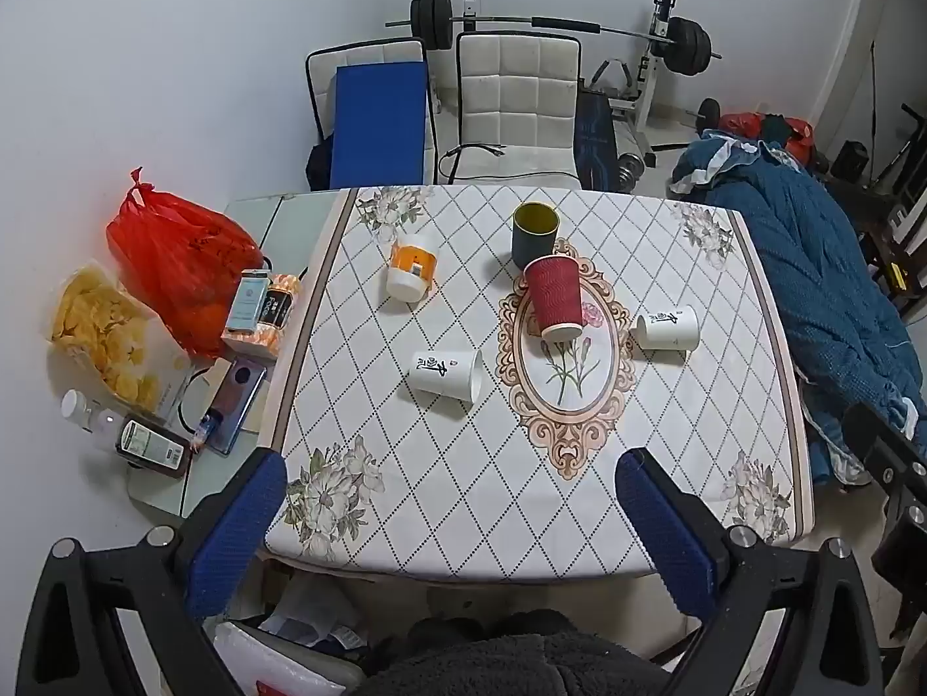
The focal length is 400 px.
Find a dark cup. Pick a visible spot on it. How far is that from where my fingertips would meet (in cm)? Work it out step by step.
Where the fingertips would meet: pixel (447, 436), depth ≈ 13.1 cm
Dark cup: pixel (534, 235), depth ≈ 58.6 cm
Forward = object depth - fingertip depth = 58.6 - 13.1 = 45.5 cm
Right of the fingertips ≈ 13.1 cm
Down from the fingertips ≈ -17.9 cm
Total distance = √(forward² + right² + down²) = √(45.5² + 13.1² + (-17.9)²) = 50.6 cm
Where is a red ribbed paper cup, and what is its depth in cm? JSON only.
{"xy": [552, 297], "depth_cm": 57.0}
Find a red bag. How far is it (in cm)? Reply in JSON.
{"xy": [173, 260], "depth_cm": 53.5}
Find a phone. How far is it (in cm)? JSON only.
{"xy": [234, 404], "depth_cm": 58.3}
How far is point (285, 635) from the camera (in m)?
0.760
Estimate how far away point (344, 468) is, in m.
0.533
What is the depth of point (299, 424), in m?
0.569
